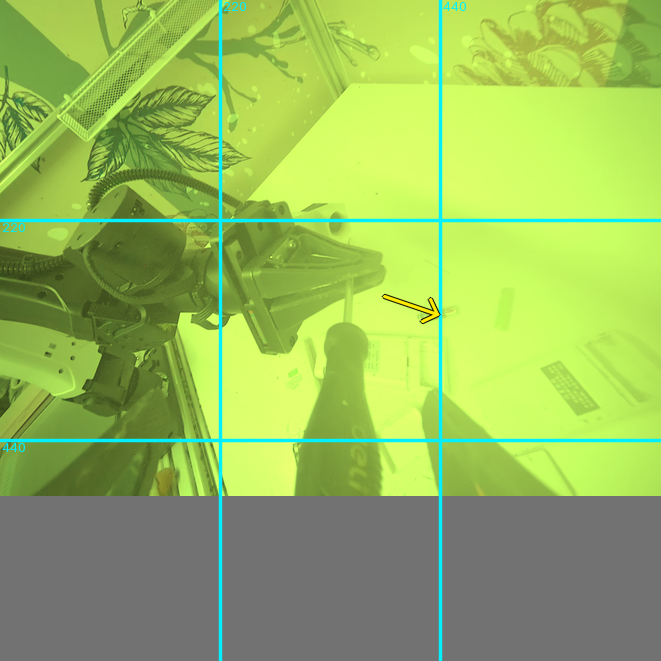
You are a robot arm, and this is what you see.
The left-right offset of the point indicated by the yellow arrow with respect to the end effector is 171 mm right.
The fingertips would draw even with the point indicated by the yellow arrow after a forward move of 193 mm.
